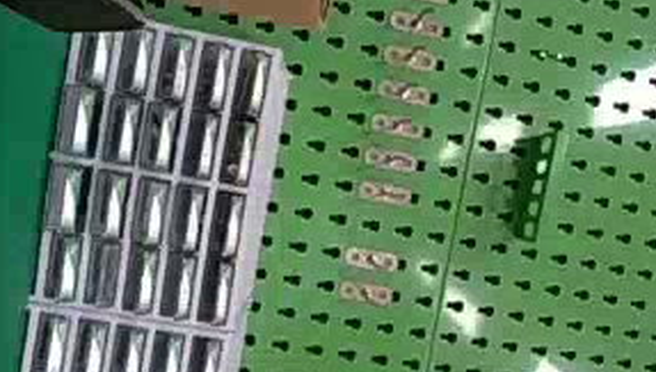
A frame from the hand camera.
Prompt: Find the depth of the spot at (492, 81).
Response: 0.727 m

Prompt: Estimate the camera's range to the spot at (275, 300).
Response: 0.725 m

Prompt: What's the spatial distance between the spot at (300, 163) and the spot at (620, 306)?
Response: 0.544 m

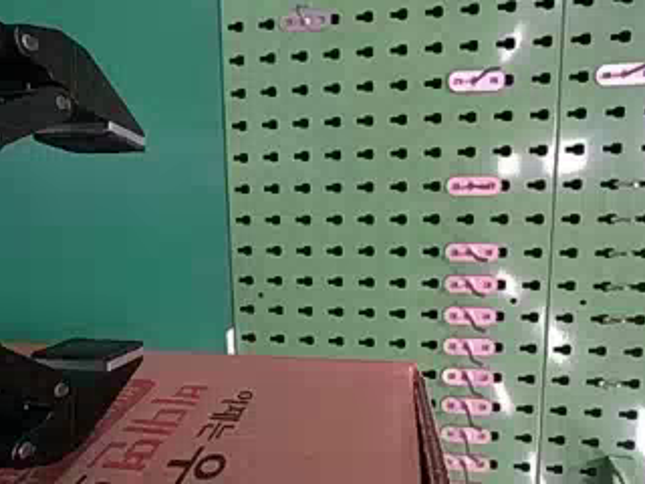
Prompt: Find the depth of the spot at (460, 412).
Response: 0.706 m

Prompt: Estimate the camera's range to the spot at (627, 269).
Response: 0.622 m

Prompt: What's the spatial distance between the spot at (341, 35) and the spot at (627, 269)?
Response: 0.541 m

